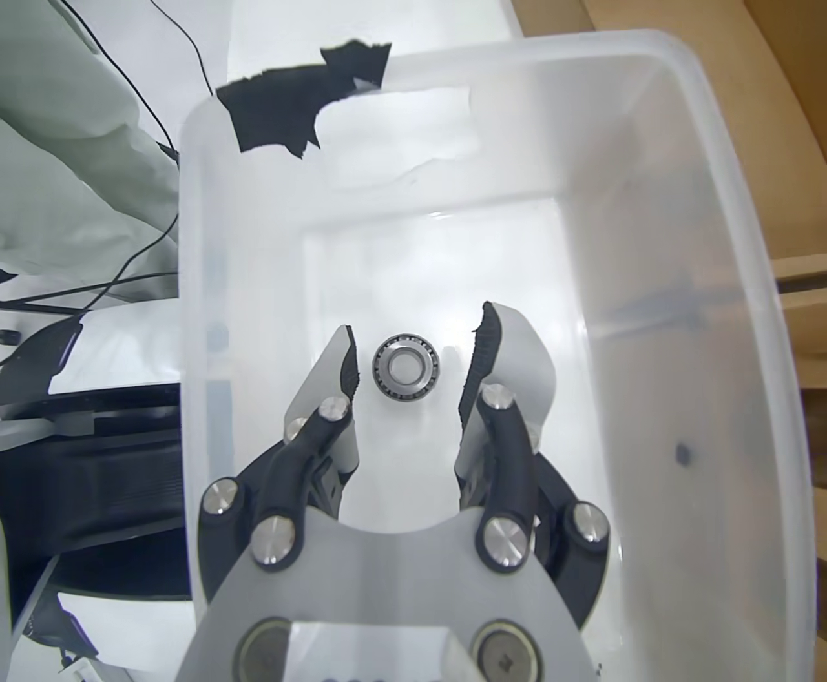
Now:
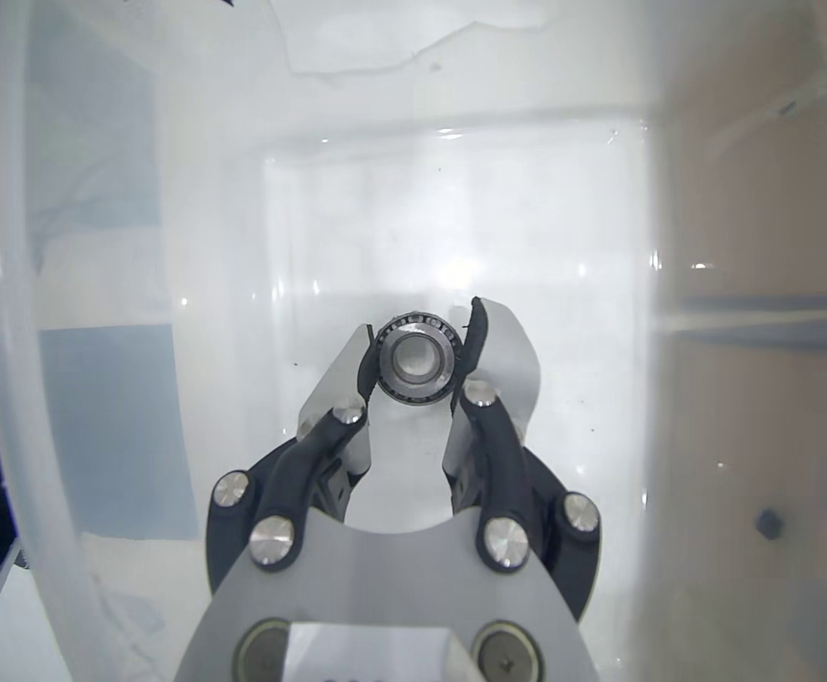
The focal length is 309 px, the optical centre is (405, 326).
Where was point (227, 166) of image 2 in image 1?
[277, 246]
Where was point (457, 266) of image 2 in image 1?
[437, 303]
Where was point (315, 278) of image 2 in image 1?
[337, 317]
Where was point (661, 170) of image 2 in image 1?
[570, 228]
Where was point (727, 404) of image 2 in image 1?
[639, 379]
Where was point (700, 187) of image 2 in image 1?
[593, 236]
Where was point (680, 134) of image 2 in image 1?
[577, 205]
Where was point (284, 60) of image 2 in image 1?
[316, 179]
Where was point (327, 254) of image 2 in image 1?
[345, 301]
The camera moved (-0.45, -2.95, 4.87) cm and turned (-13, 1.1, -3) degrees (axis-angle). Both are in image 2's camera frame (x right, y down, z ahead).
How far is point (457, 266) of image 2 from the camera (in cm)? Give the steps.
Same point in image 1: (437, 303)
Lens distortion: small
With the camera's turn undone = (437, 303) rotated by (13, -1.1, 3) degrees = (435, 232)
Parallax in y = 232 − 266 = -34 px
Pixels from centre = 232 − 326 = -94 px
Depth = (focal length × move down − pixels from centre × move ahead) / parallax = (309 × (-2.95) − (-94) × 4.87) / (-34) = (-911.55 − (-457.78)) / (-34) = -453.77 / (-34) = 13.3 cm
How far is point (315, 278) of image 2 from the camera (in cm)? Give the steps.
Same point in image 1: (337, 317)
Lens distortion: small
With the camera's turn undone = (337, 317) rotated by (13, -1.1, 3) degrees = (331, 241)
Parallax in y = 241 − 278 = -37 px
Pixels from centre = 241 − 326 = -85 px
Depth = (focal length × move down − pixels from centre × move ahead) / parallax = (309 × (-2.95) − (-85) × 4.87) / (-37) = (-911.55 − (-413.95)) / (-37) = -497.6 / (-37) = 13.4 cm
